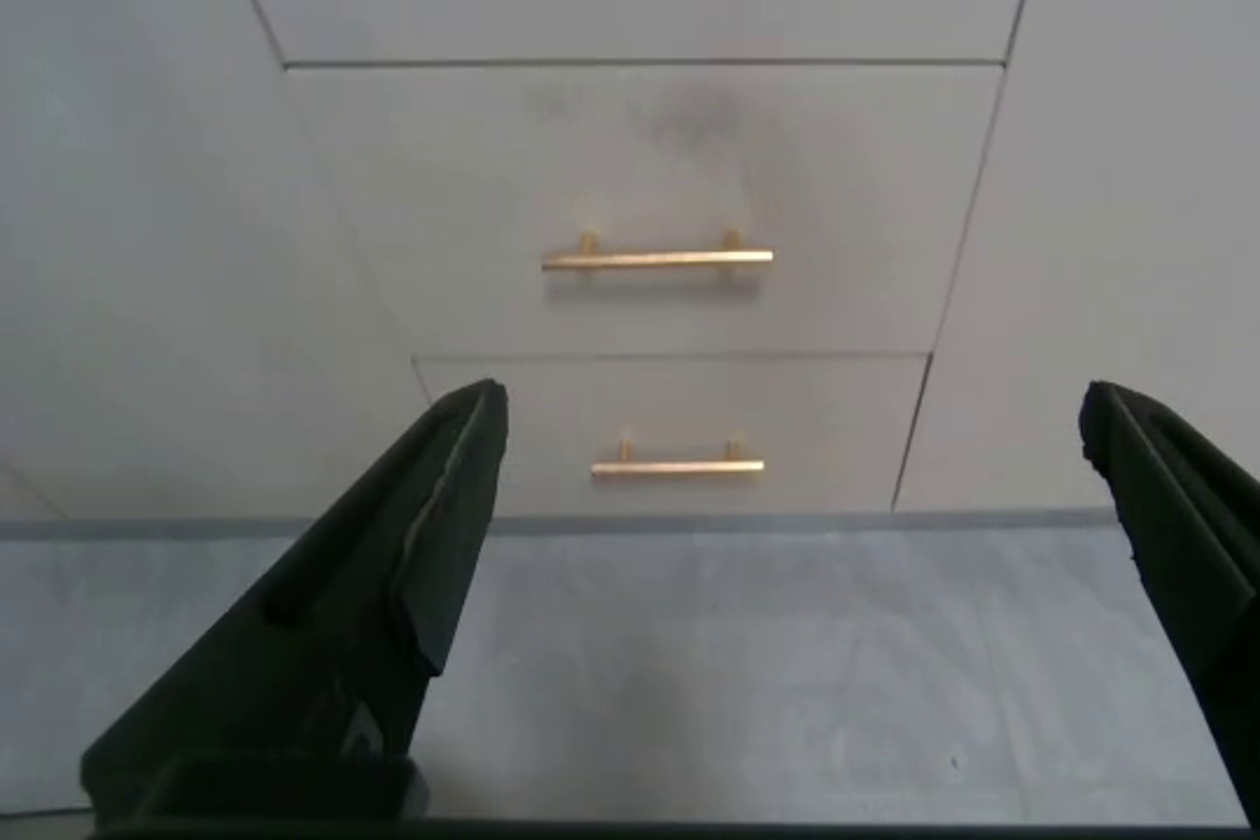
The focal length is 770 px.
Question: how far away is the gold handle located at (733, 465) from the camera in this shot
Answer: 0.615 metres.

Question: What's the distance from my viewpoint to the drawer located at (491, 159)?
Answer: 0.429 metres.

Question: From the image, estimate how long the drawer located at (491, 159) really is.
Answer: 0.372 metres.

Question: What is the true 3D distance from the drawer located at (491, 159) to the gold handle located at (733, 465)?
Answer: 0.294 metres.

